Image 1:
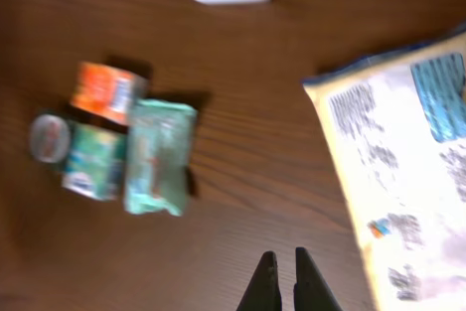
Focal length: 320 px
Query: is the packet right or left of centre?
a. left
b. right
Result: b
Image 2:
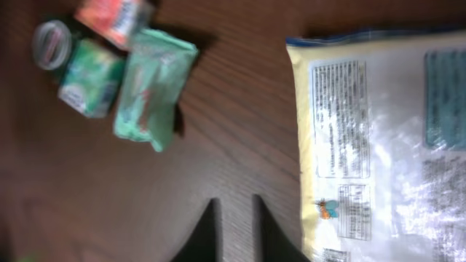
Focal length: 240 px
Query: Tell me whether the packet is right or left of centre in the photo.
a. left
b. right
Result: a
